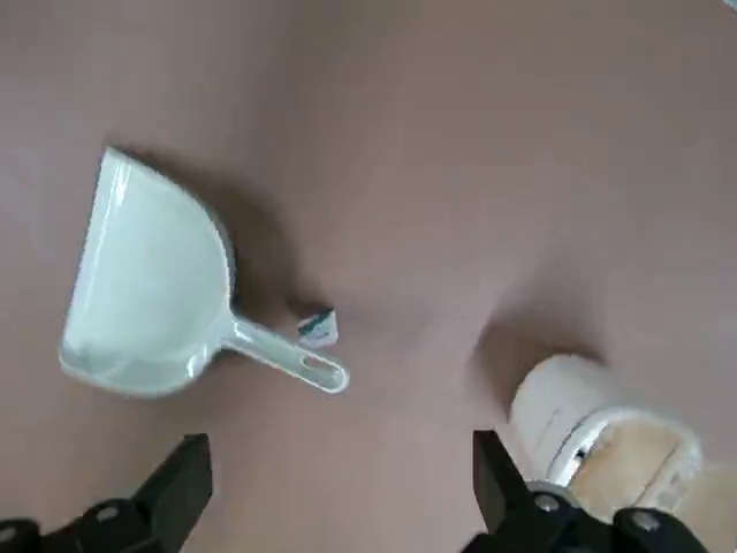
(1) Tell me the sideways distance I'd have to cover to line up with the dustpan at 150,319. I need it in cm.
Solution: left: 22.6 cm
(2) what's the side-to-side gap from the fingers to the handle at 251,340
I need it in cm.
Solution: left: 10.9 cm
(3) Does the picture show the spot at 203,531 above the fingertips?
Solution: no
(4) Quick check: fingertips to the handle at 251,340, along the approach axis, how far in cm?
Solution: 27.9 cm
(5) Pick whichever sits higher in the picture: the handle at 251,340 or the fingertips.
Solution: the handle at 251,340
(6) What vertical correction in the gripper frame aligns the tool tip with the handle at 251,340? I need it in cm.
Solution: down: 3.9 cm
